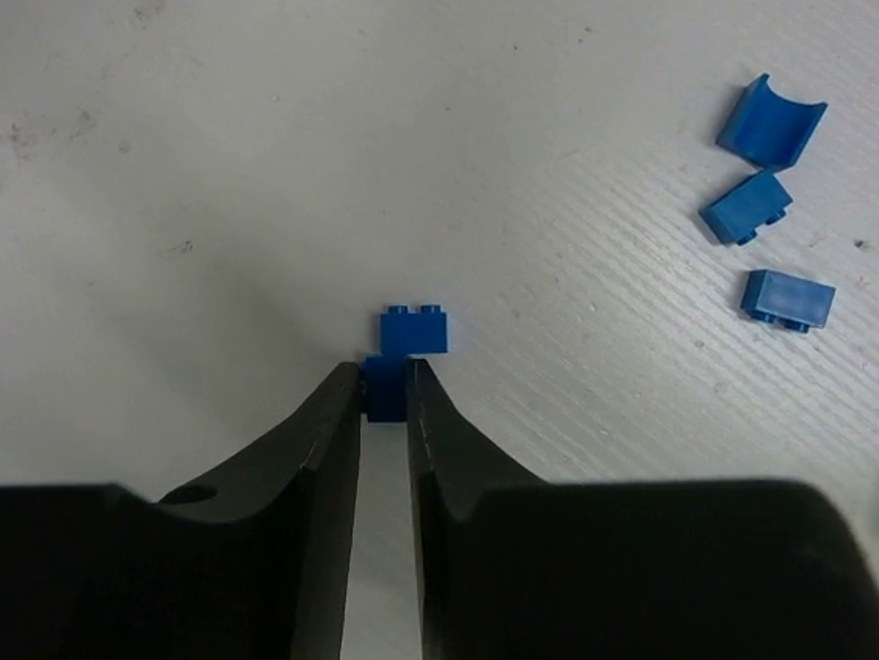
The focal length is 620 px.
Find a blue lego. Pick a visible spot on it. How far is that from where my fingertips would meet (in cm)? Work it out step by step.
Where the fingertips would meet: pixel (384, 374), depth ≈ 14.9 cm
Blue lego: pixel (770, 129), depth ≈ 14.0 cm
Ahead = object depth − fingertip depth = 14.0 − 14.9 = -0.9 cm
Right of the fingertips ≈ 8.8 cm
Down from the fingertips ≈ -5.7 cm
Distance = √(ahead² + right² + down²) = √((-0.9)² + 8.8² + (-5.7)²) = 10.5 cm
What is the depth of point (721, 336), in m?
0.145
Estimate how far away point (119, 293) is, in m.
0.160
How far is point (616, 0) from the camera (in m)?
0.148
